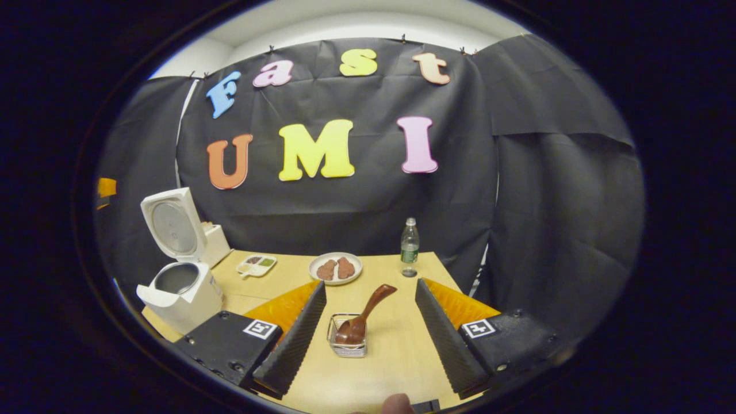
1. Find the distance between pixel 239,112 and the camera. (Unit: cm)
66.3 cm
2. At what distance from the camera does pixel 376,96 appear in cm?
75.8 cm
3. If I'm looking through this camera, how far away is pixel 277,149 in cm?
76.7 cm
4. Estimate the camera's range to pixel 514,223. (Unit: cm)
68.8 cm
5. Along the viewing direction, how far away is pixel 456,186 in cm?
83.6 cm
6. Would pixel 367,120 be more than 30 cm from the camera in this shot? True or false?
True
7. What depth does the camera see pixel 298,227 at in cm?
83.3 cm
